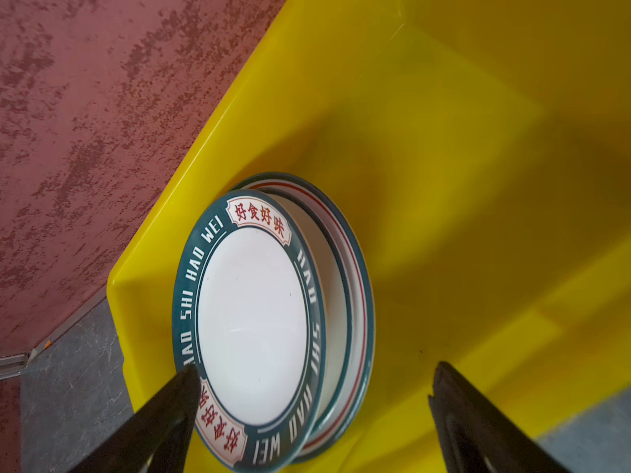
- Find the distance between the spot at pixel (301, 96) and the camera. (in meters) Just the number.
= 0.219
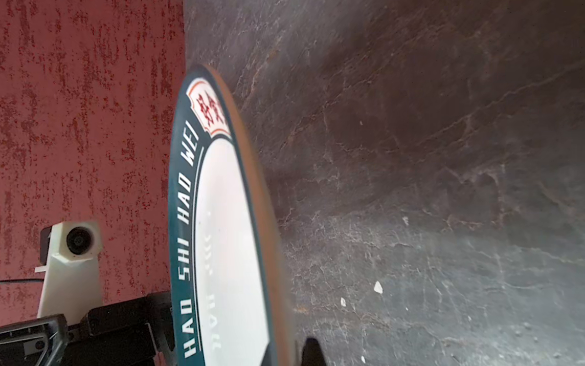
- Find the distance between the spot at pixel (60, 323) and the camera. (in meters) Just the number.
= 0.196
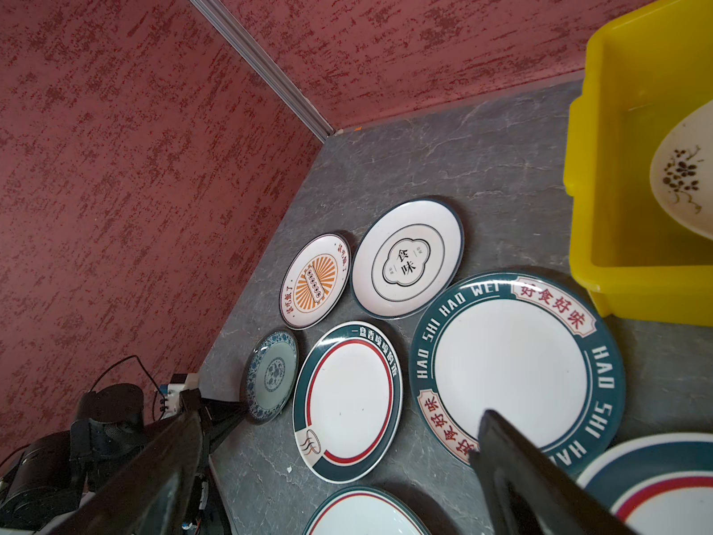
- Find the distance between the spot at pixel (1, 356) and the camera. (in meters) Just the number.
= 0.512
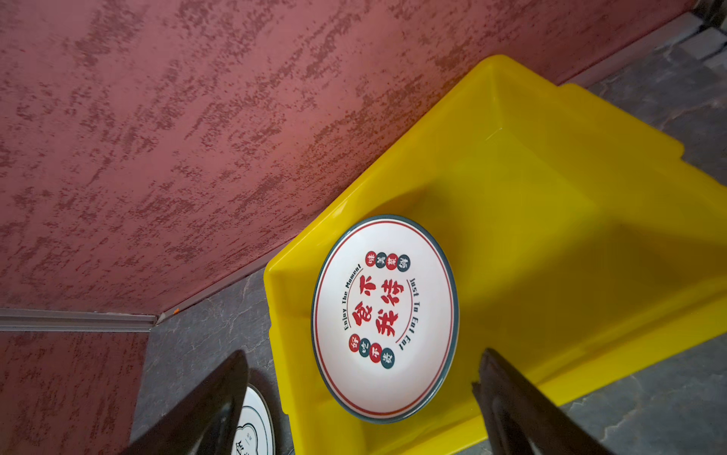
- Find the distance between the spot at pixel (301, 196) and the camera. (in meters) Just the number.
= 0.402
